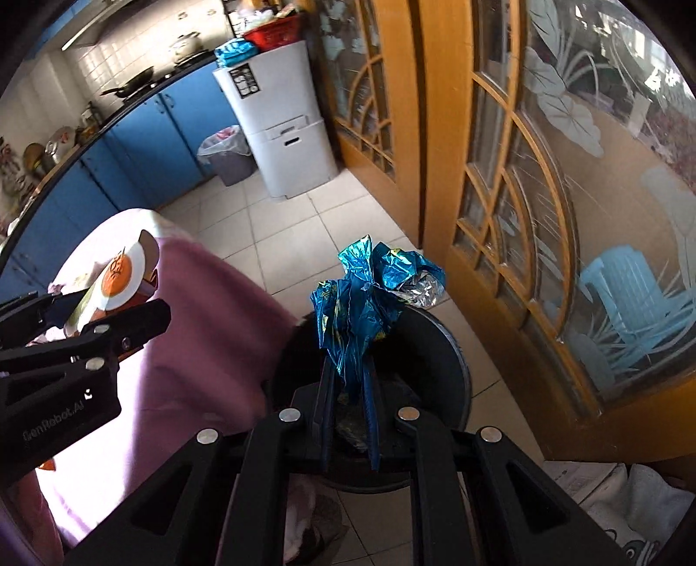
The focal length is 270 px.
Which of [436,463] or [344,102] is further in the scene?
[344,102]

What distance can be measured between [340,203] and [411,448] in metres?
1.111

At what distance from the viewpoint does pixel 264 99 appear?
2.481 ft

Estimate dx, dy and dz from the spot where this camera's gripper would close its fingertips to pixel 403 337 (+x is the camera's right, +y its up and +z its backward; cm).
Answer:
(6.8, -1.6, -20.6)

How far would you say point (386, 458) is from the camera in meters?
0.062

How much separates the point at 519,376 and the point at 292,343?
55.8 centimetres

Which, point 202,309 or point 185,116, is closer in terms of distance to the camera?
point 202,309

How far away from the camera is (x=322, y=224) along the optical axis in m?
1.043

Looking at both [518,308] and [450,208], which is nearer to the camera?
[518,308]

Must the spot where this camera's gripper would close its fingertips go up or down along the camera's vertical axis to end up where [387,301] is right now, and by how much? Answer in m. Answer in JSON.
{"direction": "up", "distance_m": 0.034}

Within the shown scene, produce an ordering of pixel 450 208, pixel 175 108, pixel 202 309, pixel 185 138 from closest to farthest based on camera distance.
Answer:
pixel 202 309 → pixel 450 208 → pixel 175 108 → pixel 185 138

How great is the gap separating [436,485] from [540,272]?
0.474 metres

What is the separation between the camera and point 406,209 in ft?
2.687

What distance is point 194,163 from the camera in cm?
131.8

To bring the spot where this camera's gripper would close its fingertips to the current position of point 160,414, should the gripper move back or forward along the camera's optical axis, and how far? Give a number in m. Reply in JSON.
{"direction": "forward", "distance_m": 0.026}

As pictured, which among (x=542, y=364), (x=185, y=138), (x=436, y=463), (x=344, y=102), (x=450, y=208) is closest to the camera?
(x=436, y=463)

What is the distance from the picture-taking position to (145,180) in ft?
3.968

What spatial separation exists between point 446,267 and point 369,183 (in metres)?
0.516

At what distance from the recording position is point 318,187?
46.36 inches

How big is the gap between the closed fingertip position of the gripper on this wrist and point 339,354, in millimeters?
21

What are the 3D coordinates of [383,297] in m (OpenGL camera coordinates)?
(0.015, 0.000, -0.119)

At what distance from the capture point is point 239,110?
30.46 inches

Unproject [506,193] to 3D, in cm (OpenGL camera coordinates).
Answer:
(27.2, 17.8, -38.1)

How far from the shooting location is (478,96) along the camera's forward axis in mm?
305

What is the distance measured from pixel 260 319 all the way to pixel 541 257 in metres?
0.497

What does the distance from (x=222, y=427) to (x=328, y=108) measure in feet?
3.970

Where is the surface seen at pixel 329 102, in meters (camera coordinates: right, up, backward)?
(-0.086, 0.826, -0.926)
